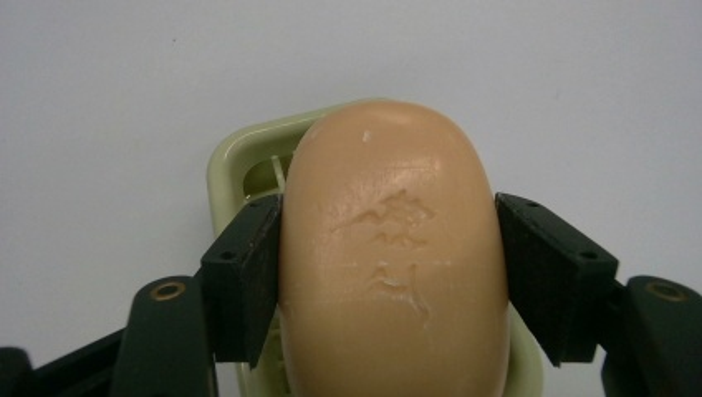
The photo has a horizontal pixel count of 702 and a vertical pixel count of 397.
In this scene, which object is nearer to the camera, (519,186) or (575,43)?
(519,186)

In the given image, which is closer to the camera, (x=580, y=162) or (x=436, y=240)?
(x=436, y=240)

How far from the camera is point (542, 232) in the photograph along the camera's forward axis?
0.08m

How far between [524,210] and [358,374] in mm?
53

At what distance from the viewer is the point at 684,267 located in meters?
0.15

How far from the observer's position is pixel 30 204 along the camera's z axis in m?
0.16

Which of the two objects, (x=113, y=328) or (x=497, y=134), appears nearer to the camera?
(x=113, y=328)

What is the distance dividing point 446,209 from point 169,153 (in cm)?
14.0

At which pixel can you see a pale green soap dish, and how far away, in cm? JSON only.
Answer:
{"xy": [240, 156], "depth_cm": 13.5}

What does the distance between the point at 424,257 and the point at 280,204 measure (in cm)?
4.0

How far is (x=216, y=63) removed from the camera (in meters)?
0.19

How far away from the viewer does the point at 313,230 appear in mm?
81

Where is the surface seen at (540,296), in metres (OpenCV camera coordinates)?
(0.040, 0.021, 0.076)

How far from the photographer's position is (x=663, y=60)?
19.8cm

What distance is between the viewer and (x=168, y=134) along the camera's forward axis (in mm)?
174

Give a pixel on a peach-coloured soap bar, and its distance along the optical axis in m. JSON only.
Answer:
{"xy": [394, 248], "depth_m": 0.078}

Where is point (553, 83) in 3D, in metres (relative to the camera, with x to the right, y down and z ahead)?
(0.108, -0.062, 0.190)

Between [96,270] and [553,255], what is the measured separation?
0.16 metres

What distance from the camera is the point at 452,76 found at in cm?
19.2
